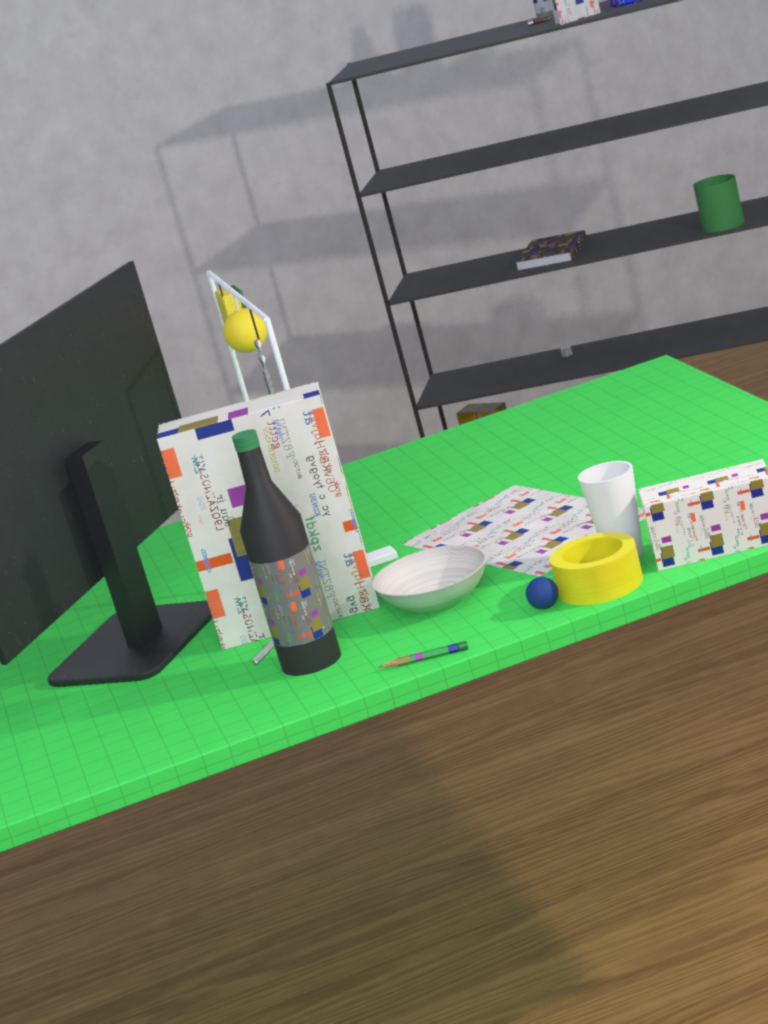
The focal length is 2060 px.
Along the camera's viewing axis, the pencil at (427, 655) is 8 feet out.
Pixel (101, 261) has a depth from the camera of 16 feet.
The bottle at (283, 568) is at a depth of 8 feet.
